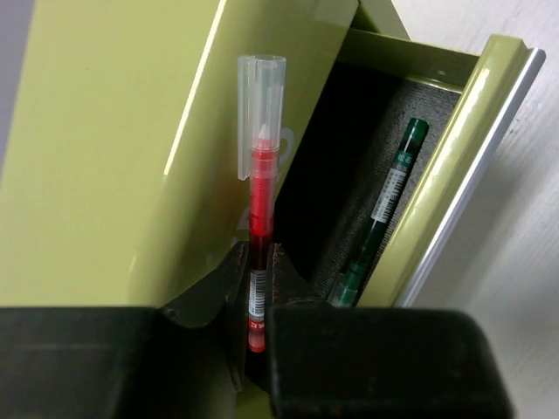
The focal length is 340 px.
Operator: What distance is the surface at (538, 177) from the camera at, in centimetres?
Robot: 22.6 centimetres
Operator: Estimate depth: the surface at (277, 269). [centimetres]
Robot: 10.9 centimetres
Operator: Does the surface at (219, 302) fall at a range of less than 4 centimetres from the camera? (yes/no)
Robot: no
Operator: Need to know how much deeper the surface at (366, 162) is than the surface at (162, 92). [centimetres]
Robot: 8.3 centimetres
